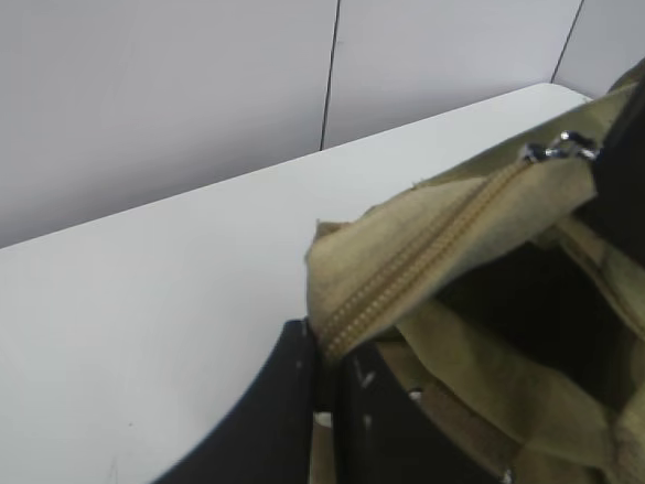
Operator: What distance is there between pixel [544, 64] and pixel [17, 113] (cm)?
Robot: 72.0
Operator: Is pixel [298, 336] nearer to the camera than pixel [17, 113], or the other way round?
Robot: pixel [298, 336]
Operator: Camera-to-pixel [183, 294] range (cm)?
Robot: 38.2
